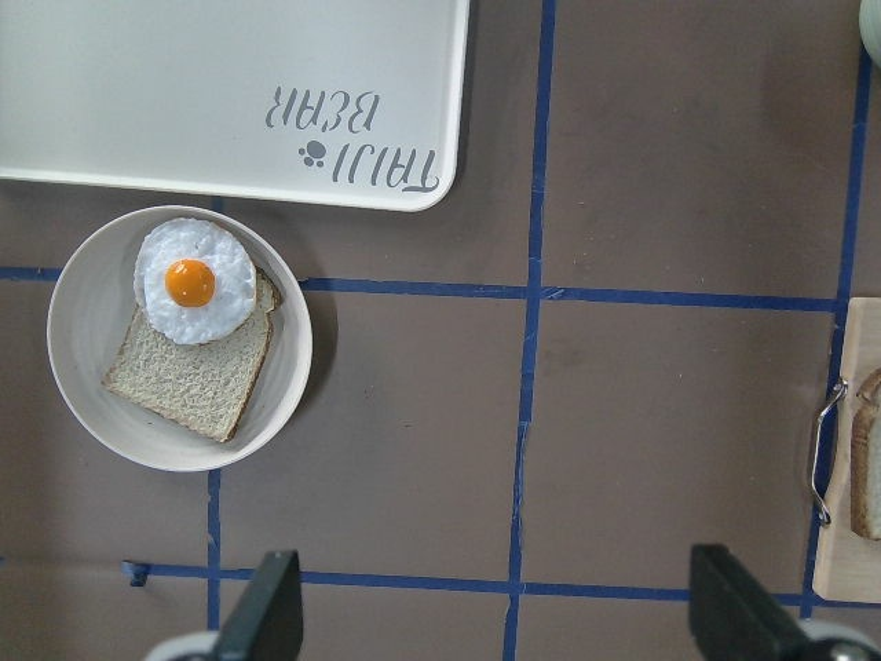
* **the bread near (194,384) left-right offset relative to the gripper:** left by 20.4 cm
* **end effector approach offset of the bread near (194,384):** 32.5 cm
